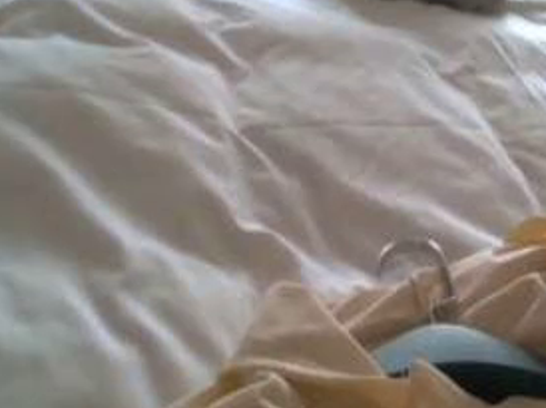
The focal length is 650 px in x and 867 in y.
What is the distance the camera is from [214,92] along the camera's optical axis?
687 millimetres

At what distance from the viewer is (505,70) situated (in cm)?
81.8

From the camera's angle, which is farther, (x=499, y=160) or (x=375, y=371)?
(x=499, y=160)

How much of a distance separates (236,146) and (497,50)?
0.421 metres

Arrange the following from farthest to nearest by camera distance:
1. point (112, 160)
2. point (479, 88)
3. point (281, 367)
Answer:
point (479, 88) > point (112, 160) > point (281, 367)

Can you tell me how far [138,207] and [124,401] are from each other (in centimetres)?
16.4

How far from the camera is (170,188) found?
1.807 feet

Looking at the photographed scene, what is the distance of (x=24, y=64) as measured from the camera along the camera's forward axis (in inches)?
25.25

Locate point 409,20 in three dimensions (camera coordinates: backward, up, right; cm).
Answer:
(-96.5, 20.5, 20.5)

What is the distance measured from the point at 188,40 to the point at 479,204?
0.367 meters

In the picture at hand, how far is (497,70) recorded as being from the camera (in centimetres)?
82.1

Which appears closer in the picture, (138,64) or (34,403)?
(34,403)

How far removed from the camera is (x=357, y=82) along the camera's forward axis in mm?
746

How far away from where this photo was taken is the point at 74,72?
64.6 cm

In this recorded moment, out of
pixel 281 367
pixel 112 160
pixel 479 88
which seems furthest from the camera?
pixel 479 88

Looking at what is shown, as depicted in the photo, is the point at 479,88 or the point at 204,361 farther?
the point at 479,88

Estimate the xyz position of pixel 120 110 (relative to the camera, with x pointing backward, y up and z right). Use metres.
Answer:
(-0.615, 0.062, -0.134)

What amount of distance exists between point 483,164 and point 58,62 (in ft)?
1.363

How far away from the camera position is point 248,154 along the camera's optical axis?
0.617 meters

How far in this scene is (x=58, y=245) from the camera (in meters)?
0.484

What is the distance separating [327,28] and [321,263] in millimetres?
398

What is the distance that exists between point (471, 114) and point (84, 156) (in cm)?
40.9

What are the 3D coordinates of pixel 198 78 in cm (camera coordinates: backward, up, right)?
(-69.9, 9.6, -7.4)
